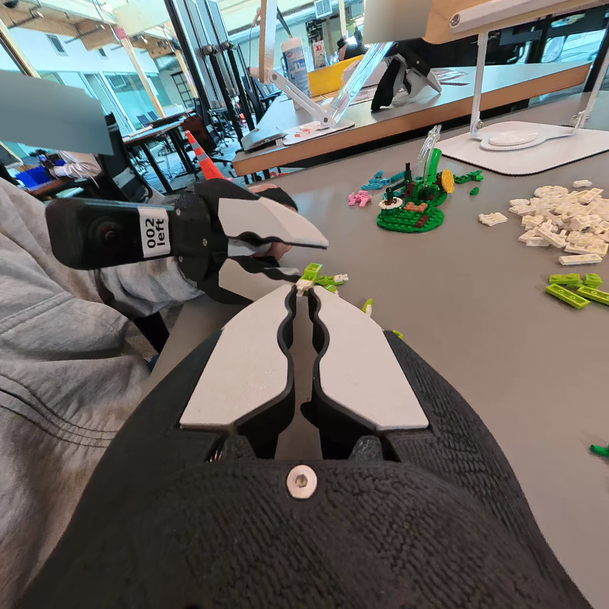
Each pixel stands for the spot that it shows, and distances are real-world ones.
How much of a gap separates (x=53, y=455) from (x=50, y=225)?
0.18m

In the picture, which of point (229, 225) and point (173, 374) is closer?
point (173, 374)

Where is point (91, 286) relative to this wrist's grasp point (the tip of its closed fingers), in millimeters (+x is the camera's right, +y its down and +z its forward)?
(-256, -13, 163)

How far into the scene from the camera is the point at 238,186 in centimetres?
17.8

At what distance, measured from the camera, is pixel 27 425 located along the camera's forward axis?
0.637 feet

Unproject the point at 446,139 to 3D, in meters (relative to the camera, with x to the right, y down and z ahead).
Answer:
(0.287, -0.334, 0.516)

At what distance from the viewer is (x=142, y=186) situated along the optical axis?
94.58 inches

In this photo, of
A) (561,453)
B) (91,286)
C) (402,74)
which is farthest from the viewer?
(402,74)

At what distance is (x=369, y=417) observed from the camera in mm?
65

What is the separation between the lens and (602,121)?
396 mm

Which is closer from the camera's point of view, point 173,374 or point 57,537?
point 173,374

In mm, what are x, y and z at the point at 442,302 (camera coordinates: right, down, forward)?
(117, -2, 216)

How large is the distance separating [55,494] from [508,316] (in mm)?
379

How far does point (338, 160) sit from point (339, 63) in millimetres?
1164

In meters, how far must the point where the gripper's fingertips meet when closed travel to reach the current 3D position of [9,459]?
0.24

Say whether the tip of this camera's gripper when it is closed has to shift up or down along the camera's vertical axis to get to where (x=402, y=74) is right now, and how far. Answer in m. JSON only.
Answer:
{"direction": "up", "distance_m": 0.556}

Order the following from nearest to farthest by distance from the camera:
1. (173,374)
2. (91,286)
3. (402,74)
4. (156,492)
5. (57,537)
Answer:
(156,492), (173,374), (57,537), (91,286), (402,74)

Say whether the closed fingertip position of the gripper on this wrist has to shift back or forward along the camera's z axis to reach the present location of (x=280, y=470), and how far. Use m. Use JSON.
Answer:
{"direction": "back", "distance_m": 0.093}

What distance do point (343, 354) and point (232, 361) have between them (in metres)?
0.04

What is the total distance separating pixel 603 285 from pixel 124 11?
26.177ft

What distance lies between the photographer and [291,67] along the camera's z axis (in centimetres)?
101.1

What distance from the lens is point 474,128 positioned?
0.45 m

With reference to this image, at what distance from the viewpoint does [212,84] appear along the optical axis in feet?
2.90

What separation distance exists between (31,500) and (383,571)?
278 millimetres

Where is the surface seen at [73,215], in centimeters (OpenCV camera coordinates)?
(-13.8, -5.3, 15.3)

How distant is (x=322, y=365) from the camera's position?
8.1 cm

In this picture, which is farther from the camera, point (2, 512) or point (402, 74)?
point (402, 74)
